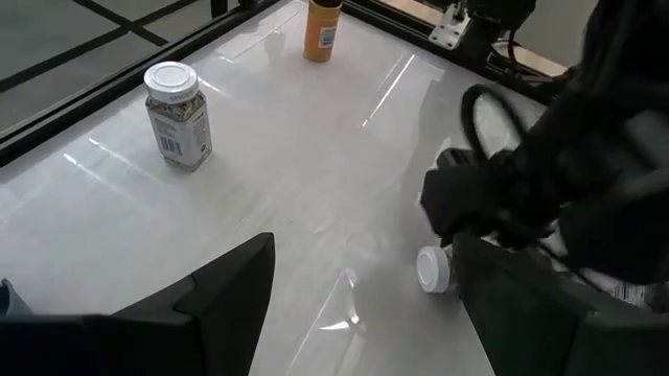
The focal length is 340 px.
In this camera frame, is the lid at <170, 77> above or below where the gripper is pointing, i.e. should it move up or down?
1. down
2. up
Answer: 2
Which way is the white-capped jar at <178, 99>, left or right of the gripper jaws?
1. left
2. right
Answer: 1
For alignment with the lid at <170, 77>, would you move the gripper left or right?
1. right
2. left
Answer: 2
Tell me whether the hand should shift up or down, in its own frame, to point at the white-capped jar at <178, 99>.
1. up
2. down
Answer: 1
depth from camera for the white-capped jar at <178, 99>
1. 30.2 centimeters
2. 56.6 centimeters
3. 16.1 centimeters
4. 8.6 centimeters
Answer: 1
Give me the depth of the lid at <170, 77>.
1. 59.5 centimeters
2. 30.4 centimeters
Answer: 2
